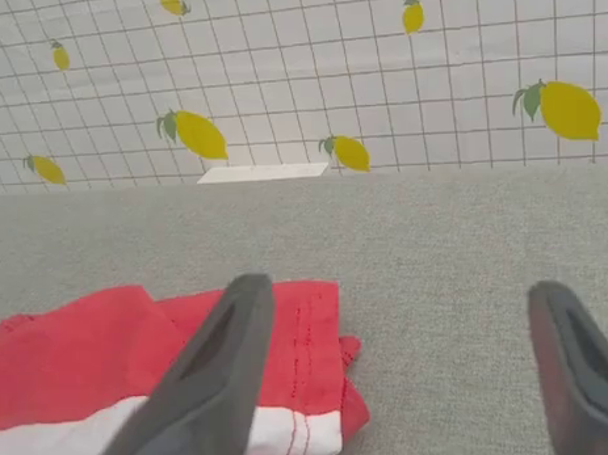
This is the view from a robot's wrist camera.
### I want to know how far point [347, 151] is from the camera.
41.0 inches.

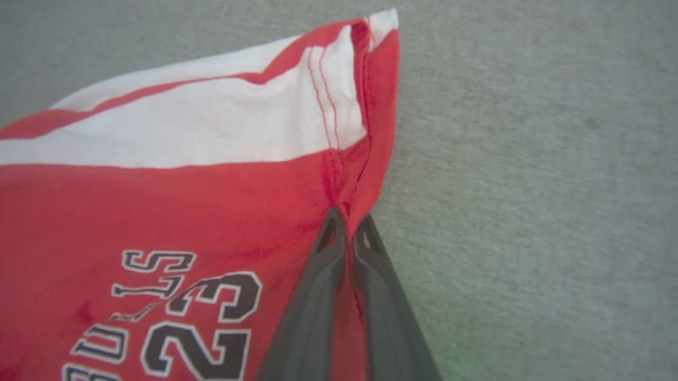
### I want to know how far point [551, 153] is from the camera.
4.0 inches.

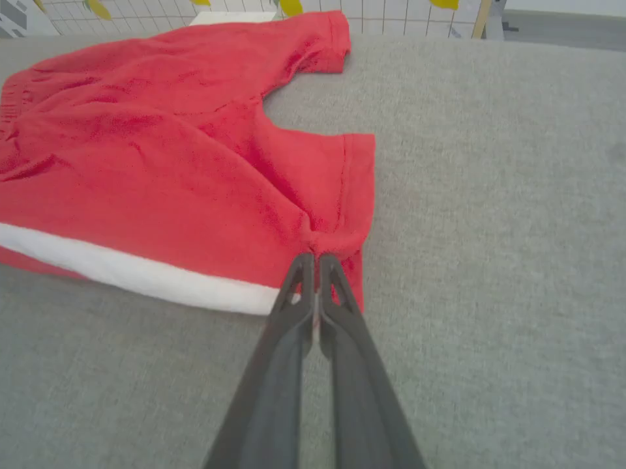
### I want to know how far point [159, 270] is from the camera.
6.3 inches.

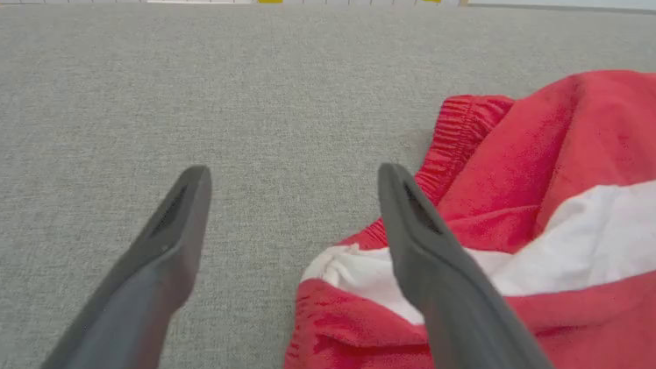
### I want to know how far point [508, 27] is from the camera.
16.0 inches.

